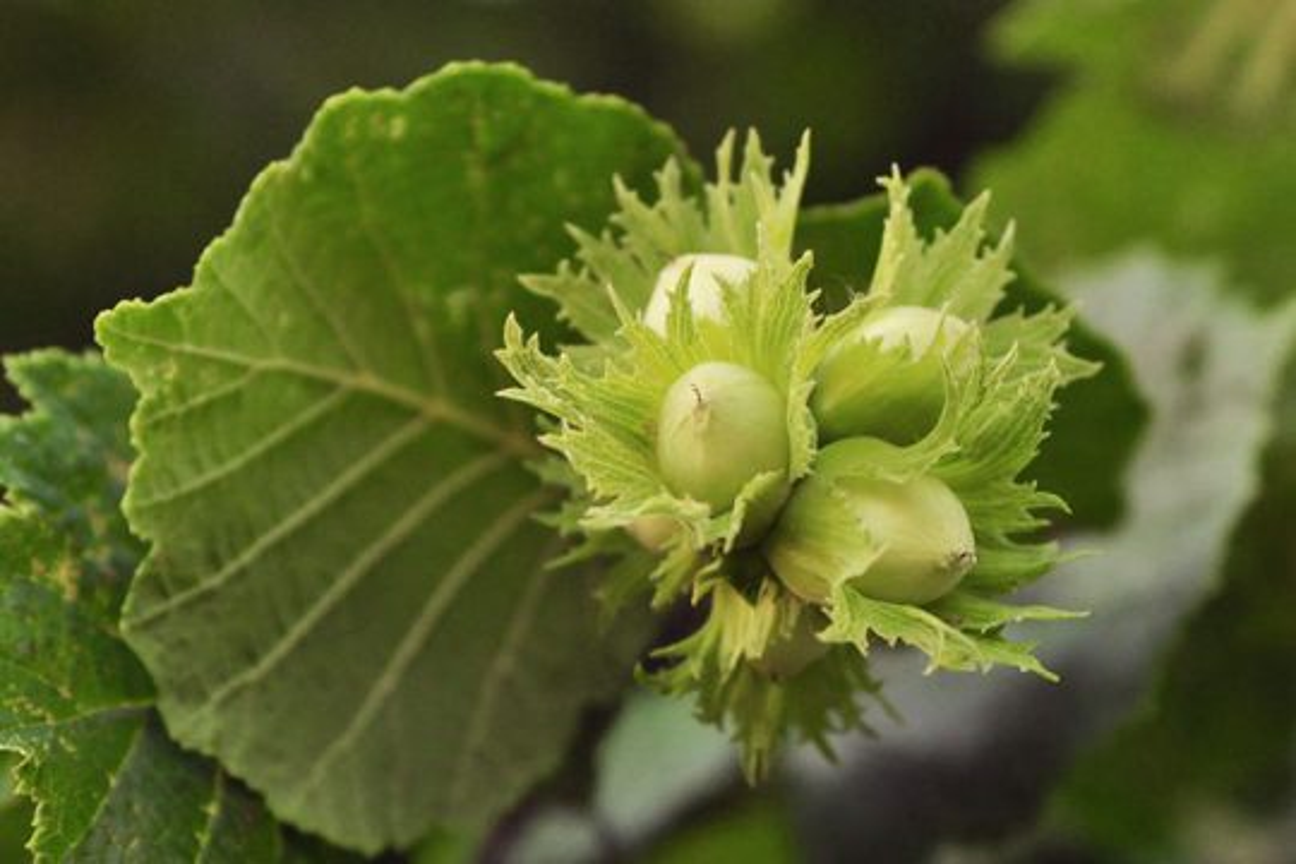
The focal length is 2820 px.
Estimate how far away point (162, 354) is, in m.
0.29
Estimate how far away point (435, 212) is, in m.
0.31
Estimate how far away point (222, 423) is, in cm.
29.6
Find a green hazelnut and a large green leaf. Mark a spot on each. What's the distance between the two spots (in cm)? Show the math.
Green hazelnut: at (870, 531), depth ≈ 25.8 cm
Large green leaf: at (373, 462), depth ≈ 31.3 cm
Difference in the image plane ≈ 5.1 cm
Depth difference = 31.3 − 25.8 = 5.5 cm
Distance = √(difference in the image plane² + depth difference²) = √(5.1² + 5.5²) = 7.5 cm
